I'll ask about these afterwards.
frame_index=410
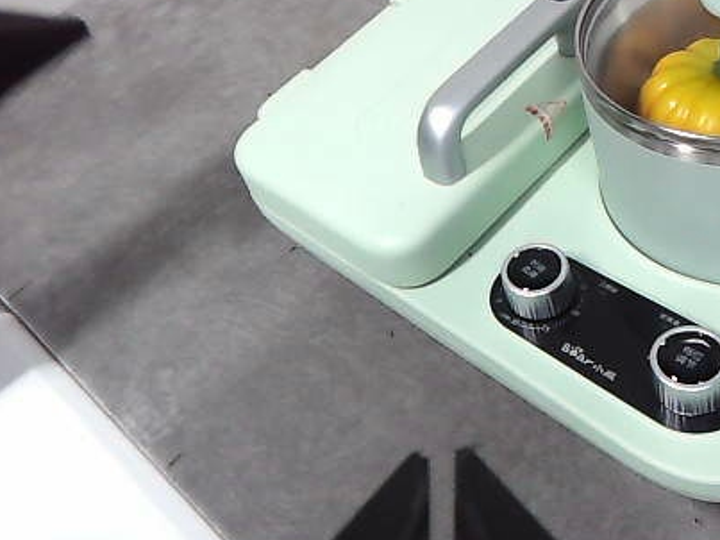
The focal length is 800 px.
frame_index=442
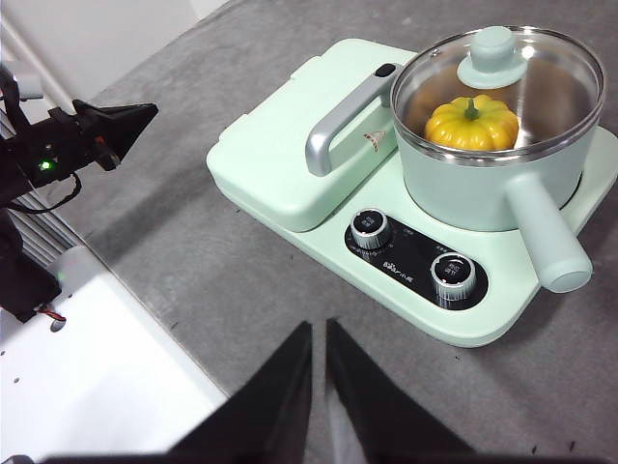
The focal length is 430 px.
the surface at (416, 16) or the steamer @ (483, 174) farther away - The surface at (416, 16).
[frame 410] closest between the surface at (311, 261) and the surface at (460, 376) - The surface at (460, 376).
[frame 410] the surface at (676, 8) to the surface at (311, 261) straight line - 11 inches.
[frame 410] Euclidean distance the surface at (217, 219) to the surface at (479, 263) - 10 inches.
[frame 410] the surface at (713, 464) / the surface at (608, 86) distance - 7 inches.
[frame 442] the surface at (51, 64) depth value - 52 inches.
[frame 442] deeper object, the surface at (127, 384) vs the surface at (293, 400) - The surface at (127, 384).
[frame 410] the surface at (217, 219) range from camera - 23 inches.
